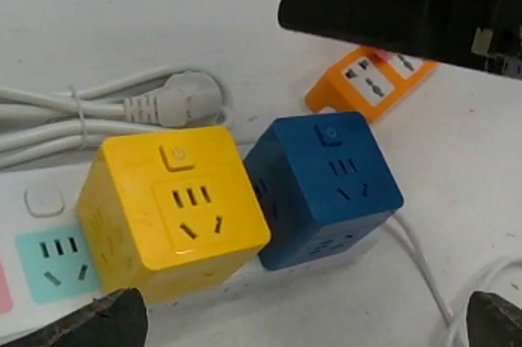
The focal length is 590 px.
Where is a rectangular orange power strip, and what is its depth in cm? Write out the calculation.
Location: (368, 80)
Edge pixels: (348, 55), (390, 108)
Apparent size = √((390 − 348)² + (108 − 55)²) = 68 px
Real size ≈ 4.9 cm
Distance from the camera = focal length × real size / apparent size = 590 × 4.9 / 68 = 42.5 cm
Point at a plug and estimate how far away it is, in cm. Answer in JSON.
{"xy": [171, 216], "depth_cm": 23.7}
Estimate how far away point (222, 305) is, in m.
0.329
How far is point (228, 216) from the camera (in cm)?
25.0
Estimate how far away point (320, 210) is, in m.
0.277
